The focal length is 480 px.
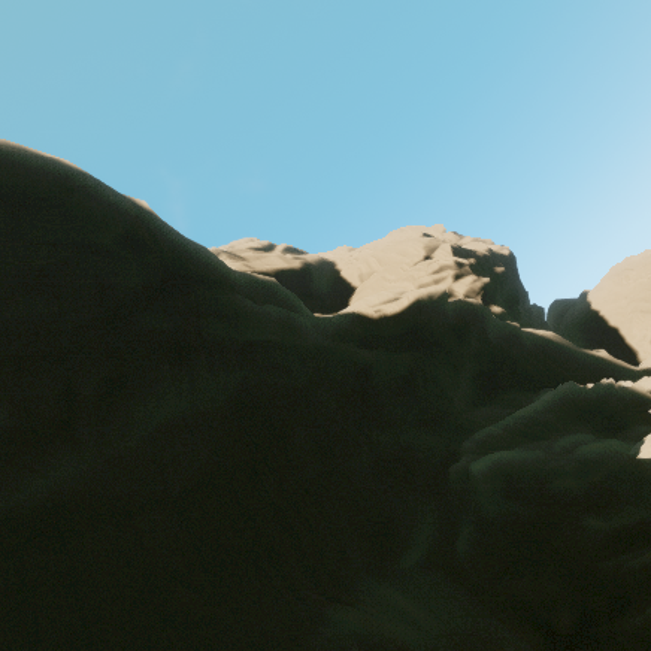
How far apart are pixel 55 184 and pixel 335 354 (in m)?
15.3

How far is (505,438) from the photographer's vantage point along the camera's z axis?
22.5 metres

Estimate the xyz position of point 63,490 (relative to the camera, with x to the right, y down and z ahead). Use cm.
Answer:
(-834, 533, 1593)

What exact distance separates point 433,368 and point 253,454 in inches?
569

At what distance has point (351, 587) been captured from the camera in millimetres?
15984

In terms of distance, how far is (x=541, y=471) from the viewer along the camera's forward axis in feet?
58.7

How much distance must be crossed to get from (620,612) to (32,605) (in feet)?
60.4

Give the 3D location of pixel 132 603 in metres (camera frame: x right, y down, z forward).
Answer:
(-5.37, 7.84, 13.67)

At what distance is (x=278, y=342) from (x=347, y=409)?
4968mm

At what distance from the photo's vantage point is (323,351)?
2614 cm

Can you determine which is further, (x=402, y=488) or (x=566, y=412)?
(x=566, y=412)

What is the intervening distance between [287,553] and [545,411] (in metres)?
16.1

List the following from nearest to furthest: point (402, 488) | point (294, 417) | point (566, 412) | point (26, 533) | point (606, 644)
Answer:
point (26, 533)
point (606, 644)
point (402, 488)
point (294, 417)
point (566, 412)

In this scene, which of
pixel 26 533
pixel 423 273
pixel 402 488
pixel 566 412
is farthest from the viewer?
pixel 423 273

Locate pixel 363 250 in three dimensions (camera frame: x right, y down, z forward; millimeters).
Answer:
(5056, -9487, 60849)

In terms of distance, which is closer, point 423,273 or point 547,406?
point 547,406

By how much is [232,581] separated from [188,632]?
2.09 metres

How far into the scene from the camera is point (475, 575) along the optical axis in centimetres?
1953

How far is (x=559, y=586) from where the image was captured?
1630 cm

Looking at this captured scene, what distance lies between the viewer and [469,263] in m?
51.6

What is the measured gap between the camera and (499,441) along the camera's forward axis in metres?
22.2

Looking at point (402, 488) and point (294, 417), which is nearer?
point (402, 488)

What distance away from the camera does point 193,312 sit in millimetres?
21257
